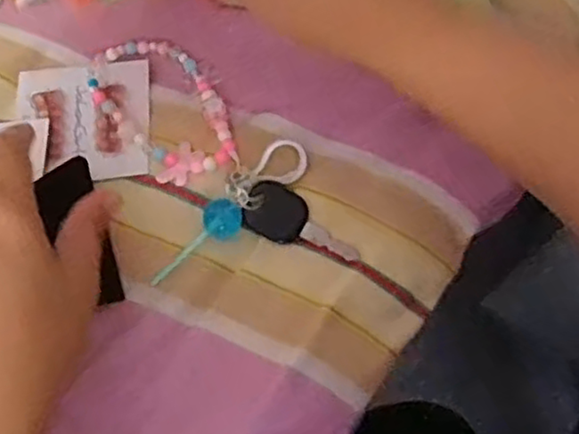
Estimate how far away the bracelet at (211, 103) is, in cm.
38.4
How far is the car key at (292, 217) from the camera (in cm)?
35.0
